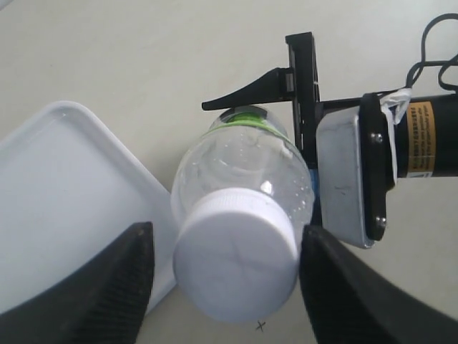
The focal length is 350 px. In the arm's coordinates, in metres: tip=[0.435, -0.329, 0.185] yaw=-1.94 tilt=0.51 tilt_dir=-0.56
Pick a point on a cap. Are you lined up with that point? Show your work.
Cap: pixel (237, 261)
Going straight down, the gripper lands at: (232, 250)
Offset right in the picture ~ -0.001 m
Offset up in the picture ~ 0.000 m
Picture right, in the arm's axes = (cos(yaw), sin(yaw)) = (cos(-1.94), sin(-1.94)) = (-0.361, -0.933)
Picture up, in the arm's axes = (-sin(yaw), cos(yaw)) = (0.933, -0.361)
Move = offset right * picture right + offset up * picture up = -0.001 * (-0.361, -0.933) + 0.000 * (0.933, -0.361) = (0.000, 0.001) m
New position = tip + move = (0.435, -0.329) + (0.000, 0.001) = (0.435, -0.328) m
Distance to move = sqrt(0.000**2 + 0.001**2) = 0.001 m
Lined up (within 0.02 m)? 0.001 < 0.02, so yes
